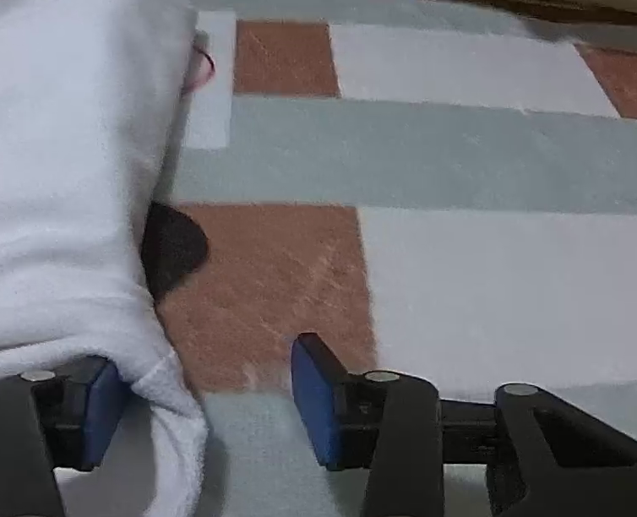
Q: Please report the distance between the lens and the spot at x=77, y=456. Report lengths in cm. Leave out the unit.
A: 9.5
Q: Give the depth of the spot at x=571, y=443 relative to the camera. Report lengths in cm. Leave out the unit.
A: 8.6
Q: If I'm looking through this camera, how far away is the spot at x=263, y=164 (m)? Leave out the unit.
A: 0.230
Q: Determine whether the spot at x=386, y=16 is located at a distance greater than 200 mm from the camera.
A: yes
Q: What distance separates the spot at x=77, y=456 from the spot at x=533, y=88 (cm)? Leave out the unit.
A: 26.5
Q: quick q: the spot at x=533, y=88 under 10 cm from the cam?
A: no
